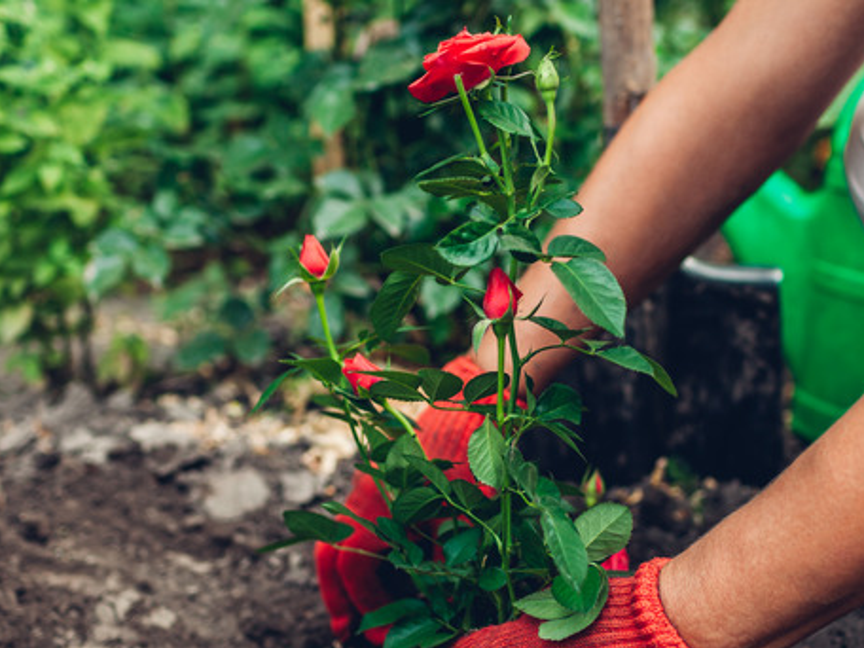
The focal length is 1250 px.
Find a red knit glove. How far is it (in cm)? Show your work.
Pixel: (370, 573)
Edges: (332, 630), (476, 364)
Size in pixels = sqrt((476 - 332)^2 + (630 - 364)^2) = 302 px
True size ≈ 20.5 cm
Distance = focal length * true size / size in pixels = 1250 * 20.5 / 302 = 84.9 cm
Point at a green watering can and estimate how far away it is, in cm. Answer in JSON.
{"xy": [859, 275], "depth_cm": 109.4}
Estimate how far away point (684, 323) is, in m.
1.148
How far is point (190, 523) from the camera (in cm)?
108.8
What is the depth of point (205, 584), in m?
1.011
